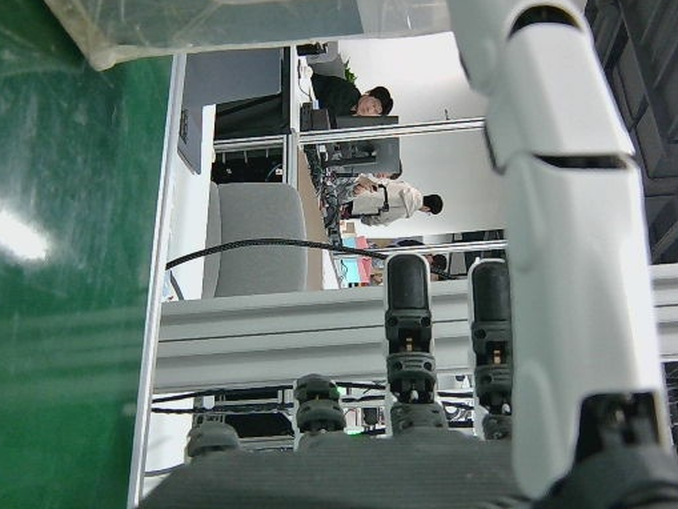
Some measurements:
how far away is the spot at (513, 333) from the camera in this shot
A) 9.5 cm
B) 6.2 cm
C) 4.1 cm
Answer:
A
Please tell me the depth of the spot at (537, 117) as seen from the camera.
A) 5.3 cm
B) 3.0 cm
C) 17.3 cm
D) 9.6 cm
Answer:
D
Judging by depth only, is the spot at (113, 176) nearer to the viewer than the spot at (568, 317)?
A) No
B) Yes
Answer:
A
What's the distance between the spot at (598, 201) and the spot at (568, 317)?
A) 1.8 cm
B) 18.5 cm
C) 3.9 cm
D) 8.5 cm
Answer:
A
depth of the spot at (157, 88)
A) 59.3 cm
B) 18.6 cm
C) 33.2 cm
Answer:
C
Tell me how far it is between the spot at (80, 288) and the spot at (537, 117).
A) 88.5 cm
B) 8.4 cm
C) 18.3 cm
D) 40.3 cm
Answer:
C
